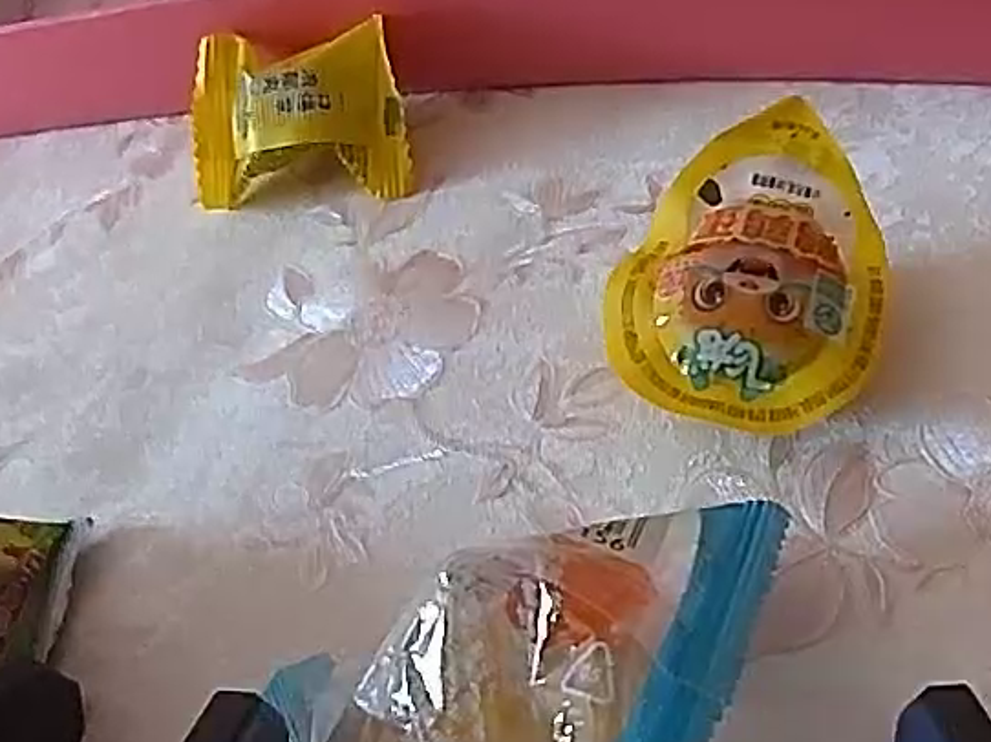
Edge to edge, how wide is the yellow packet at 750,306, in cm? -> About 4.1 cm.
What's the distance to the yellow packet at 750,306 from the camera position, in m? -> The depth is 0.139 m.
